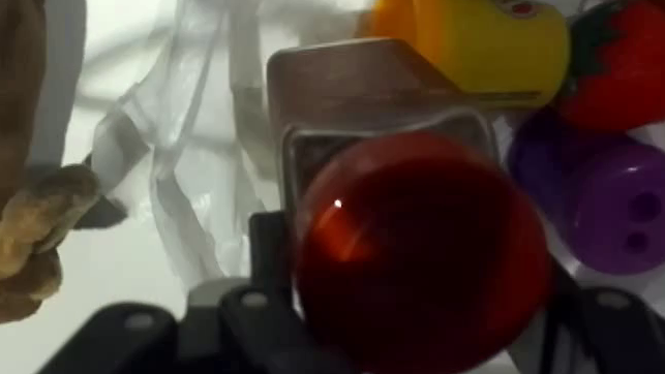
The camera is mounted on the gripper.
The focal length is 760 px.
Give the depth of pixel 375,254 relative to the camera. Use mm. About 136mm.
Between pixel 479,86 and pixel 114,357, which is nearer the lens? Pixel 114,357.
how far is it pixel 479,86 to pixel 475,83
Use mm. About 3mm.
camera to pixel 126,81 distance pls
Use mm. About 280mm.
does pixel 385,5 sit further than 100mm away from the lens Yep.
